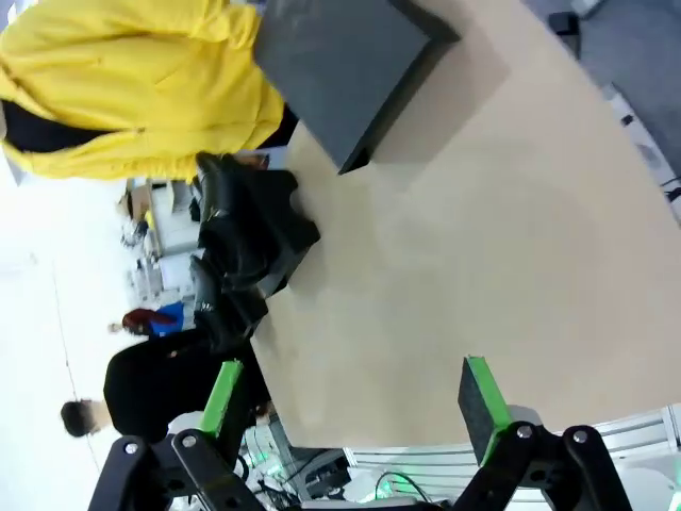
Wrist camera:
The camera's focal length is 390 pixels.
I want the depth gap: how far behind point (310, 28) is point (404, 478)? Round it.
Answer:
about 0.46 m
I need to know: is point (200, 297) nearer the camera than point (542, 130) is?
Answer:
no
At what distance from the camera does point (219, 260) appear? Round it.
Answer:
about 0.71 m
